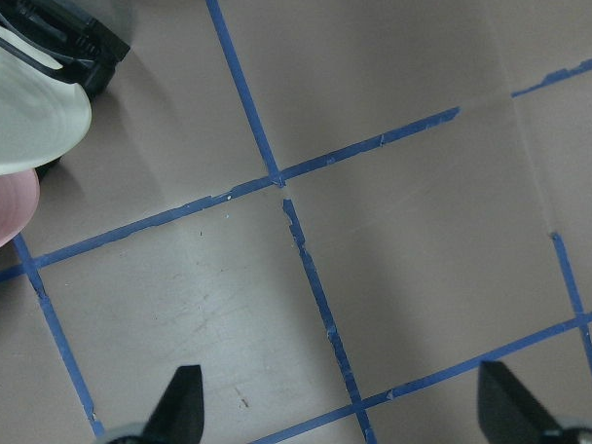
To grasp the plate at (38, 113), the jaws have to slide left.
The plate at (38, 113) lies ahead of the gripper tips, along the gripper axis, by 18 cm.
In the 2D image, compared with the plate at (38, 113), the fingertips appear lower.
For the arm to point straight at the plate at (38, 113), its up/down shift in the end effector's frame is 11 cm up.
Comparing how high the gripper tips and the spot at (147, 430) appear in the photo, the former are higher.
